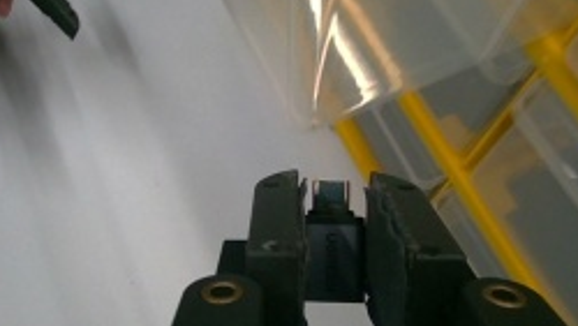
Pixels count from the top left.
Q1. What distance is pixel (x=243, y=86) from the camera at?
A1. 417 millimeters

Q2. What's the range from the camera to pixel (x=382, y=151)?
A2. 354 millimeters

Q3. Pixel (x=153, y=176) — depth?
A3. 378 millimeters

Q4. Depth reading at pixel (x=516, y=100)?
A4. 206 millimeters

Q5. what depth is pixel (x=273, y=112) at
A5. 407 millimeters

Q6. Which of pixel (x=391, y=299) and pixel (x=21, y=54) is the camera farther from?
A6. pixel (x=21, y=54)

